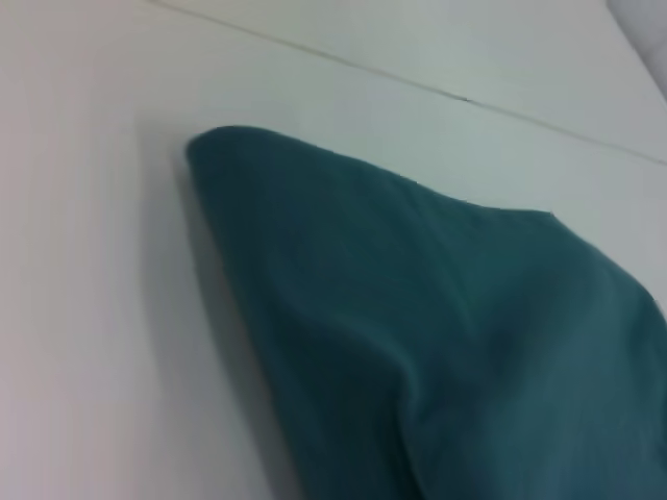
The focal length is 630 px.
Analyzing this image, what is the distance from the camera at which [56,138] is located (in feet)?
0.792

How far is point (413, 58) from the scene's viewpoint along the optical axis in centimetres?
45.0

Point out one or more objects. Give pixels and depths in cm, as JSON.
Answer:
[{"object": "blue shirt", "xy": [438, 345], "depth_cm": 29.5}]

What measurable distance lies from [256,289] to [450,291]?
0.115 metres

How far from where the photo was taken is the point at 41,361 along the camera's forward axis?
0.648ft

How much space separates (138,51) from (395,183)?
0.478 ft

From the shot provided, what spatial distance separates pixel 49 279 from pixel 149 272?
3.5 cm

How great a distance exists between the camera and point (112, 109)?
26.4cm

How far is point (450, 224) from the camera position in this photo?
1.191 feet

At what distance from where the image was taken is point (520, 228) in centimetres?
40.9

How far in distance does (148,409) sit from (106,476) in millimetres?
24

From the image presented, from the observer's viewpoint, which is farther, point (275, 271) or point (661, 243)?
point (661, 243)

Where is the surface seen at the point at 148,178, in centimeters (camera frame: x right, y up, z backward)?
(-7.2, 3.1, -25.7)

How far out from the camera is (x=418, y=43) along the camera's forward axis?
468 mm

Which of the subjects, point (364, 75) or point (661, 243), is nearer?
point (364, 75)

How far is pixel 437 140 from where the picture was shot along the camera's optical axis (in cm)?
41.2

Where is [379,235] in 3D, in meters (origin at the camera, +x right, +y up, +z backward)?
(0.026, 0.009, -0.310)

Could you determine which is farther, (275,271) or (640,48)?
(640,48)
